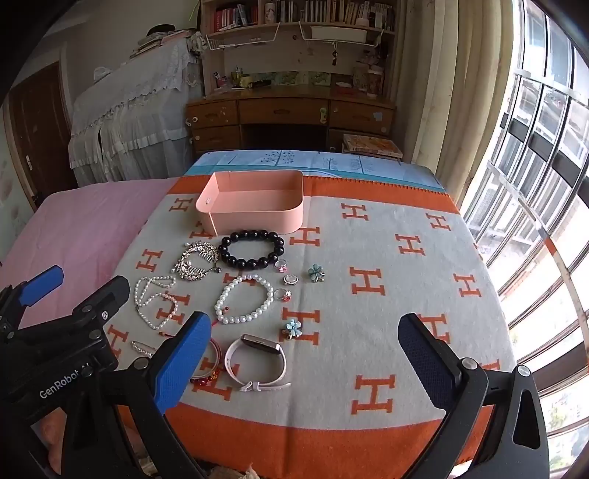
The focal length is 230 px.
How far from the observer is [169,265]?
0.314 metres

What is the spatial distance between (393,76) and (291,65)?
2.432ft

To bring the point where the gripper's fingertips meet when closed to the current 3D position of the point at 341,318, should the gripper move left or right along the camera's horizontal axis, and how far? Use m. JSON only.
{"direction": "right", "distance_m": 0.044}

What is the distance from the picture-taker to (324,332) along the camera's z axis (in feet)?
0.836

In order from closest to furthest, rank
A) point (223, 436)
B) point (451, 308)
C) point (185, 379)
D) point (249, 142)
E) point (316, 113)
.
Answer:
point (185, 379), point (223, 436), point (451, 308), point (316, 113), point (249, 142)

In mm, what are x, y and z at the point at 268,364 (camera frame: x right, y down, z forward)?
(-40, 122, 227)

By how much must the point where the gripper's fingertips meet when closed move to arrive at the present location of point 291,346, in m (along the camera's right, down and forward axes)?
(-0.016, 0.069, 0.113)

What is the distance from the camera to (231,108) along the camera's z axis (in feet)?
3.362

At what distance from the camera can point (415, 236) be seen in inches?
14.29

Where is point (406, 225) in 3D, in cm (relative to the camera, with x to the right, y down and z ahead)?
(18.7, -5.2, 38.2)

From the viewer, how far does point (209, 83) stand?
1.127m

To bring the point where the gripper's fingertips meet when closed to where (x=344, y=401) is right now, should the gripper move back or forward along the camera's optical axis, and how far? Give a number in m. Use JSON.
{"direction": "forward", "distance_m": 0.071}

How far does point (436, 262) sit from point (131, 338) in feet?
1.568

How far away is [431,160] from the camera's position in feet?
2.213

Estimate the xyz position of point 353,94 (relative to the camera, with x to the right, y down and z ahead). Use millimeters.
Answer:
(277, -900, 1028)

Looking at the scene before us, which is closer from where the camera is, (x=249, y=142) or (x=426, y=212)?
(x=426, y=212)

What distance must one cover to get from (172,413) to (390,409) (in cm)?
24.4

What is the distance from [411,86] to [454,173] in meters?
0.663

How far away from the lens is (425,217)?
40.0 cm

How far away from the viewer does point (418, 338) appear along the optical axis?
0.085 meters

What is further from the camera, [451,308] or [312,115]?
[312,115]

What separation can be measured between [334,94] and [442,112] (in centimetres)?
69.9

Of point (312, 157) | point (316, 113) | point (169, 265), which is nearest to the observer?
point (169, 265)

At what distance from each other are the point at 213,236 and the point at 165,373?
318 mm

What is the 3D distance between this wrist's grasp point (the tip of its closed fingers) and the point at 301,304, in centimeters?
15.3

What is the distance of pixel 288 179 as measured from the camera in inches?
16.63

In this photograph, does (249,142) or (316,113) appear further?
(249,142)
